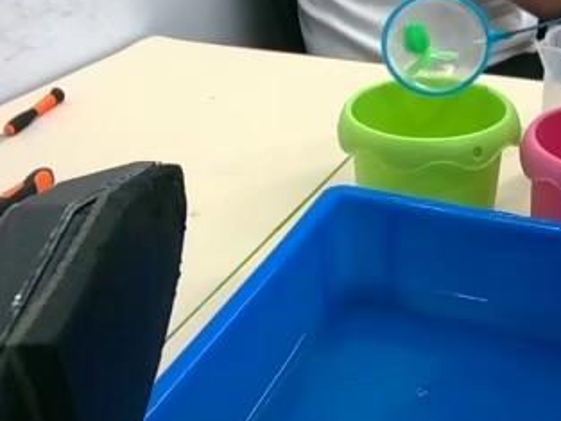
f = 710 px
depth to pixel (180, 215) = 10 cm
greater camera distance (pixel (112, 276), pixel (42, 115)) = pixel (42, 115)
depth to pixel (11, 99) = 81 cm
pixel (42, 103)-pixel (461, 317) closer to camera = pixel (461, 317)
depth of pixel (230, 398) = 30 cm
